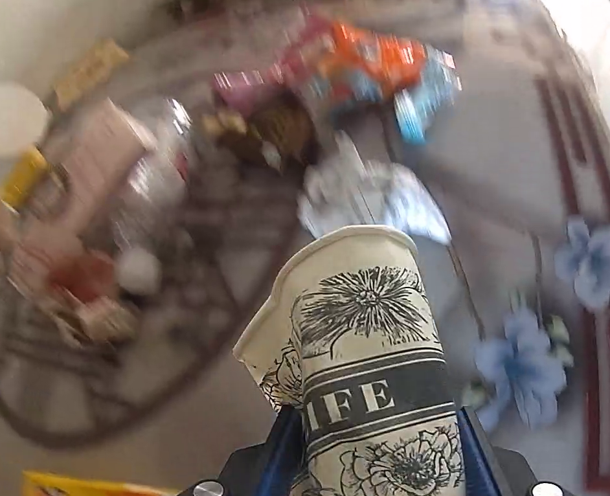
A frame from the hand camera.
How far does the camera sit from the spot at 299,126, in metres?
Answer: 0.310 meters
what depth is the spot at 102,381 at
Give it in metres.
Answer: 0.254 meters
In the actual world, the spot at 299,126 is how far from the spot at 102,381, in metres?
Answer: 0.244 meters
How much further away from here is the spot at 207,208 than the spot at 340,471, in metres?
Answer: 0.227 meters
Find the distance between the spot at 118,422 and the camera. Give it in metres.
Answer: 0.233 meters
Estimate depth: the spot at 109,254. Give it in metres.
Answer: 0.281 meters
